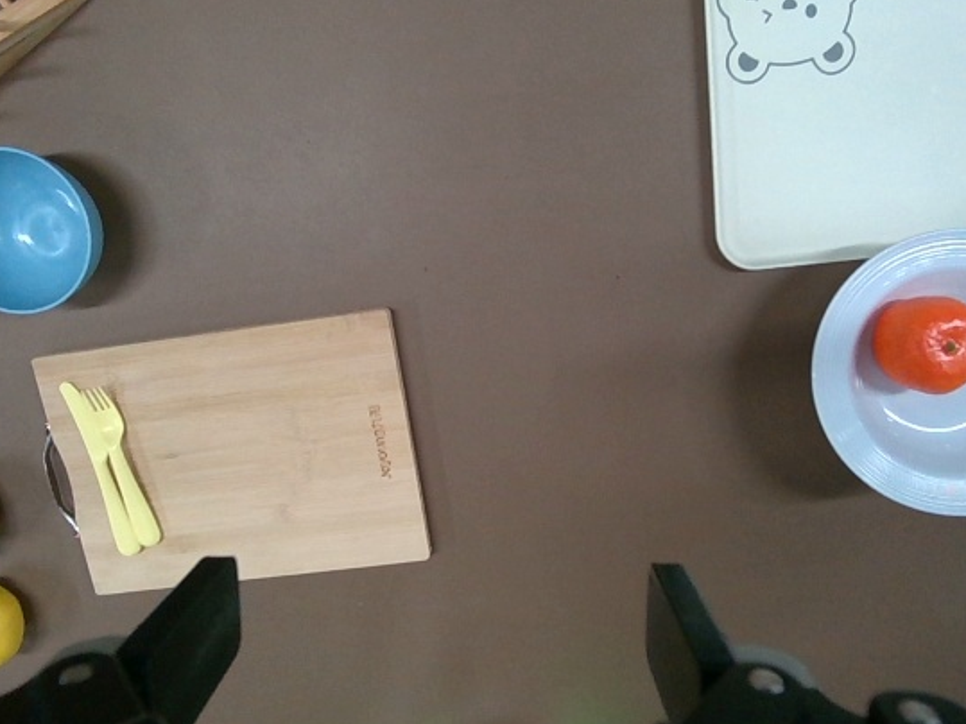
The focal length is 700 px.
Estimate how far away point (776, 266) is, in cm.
59.6
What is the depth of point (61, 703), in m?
0.100
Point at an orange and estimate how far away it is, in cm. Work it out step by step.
Pixel: (931, 339)
Edges: (932, 296), (932, 393)
Span in pixels = 393 − 296 = 97 px
Actual span ≈ 7.9 cm
Depth = focal length × actual span ÷ span in pixels = 700 × 7.9 ÷ 97 = 57.0 cm
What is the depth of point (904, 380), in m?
0.579
